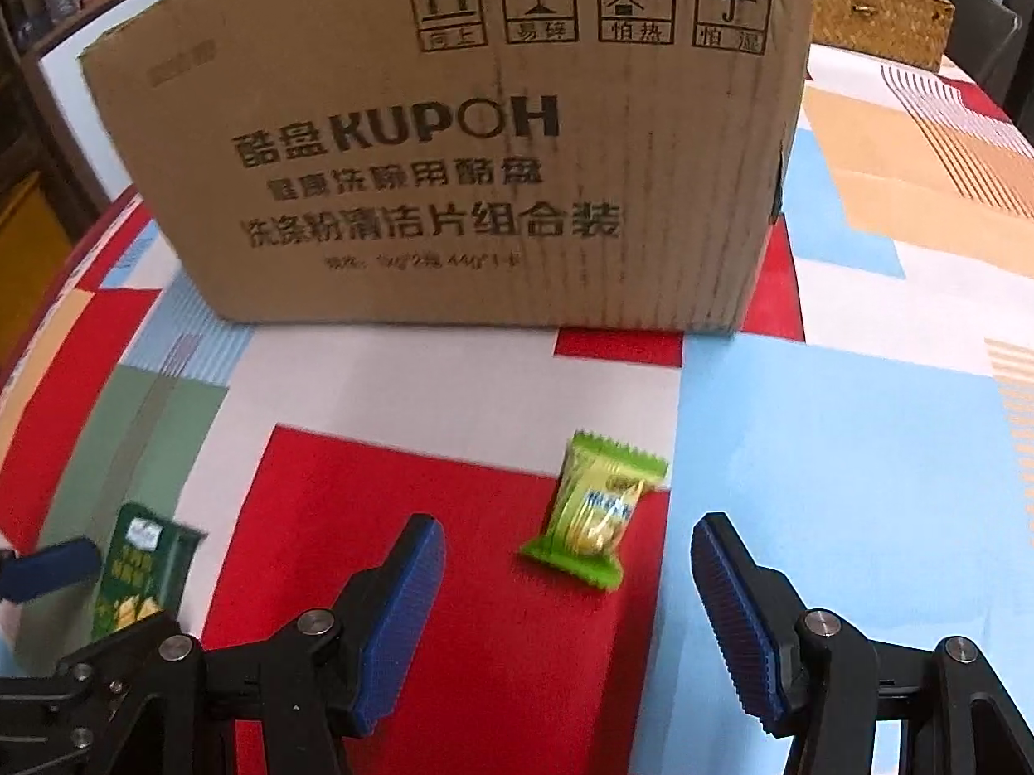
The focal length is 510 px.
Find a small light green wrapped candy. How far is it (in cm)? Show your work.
Position in the image: (594, 511)
Edges: (567, 574), (624, 444)
Apparent span = sqrt((624 - 567)^2 + (574 - 444)^2) = 142 px
Actual span: about 4.3 cm
Distance from the camera = focal length * actual span / apparent span = 510 * 4.3 / 142 = 15.4 cm
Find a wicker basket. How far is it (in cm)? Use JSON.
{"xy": [885, 13], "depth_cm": 34.1}
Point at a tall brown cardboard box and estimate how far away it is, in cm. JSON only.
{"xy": [478, 146], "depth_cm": 12.4}
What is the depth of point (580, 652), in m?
0.131
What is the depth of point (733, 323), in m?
0.176
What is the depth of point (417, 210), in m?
0.144
